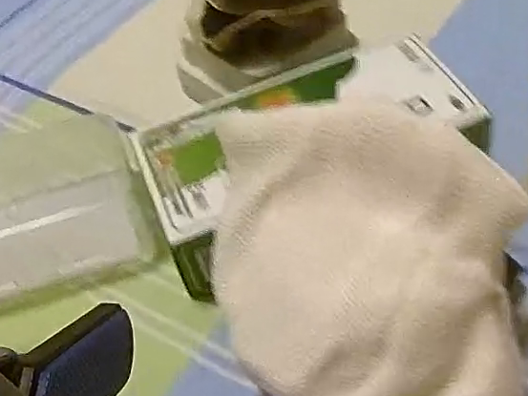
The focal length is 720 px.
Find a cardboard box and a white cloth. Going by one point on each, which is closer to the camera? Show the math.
Cardboard box: at (182, 164), depth ≈ 22.7 cm
White cloth: at (357, 259), depth ≈ 17.1 cm
Comparison: 17.1 < 22.7
Answer: white cloth
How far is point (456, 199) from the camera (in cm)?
17.1
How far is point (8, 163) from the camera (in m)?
0.275
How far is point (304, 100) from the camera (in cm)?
24.5
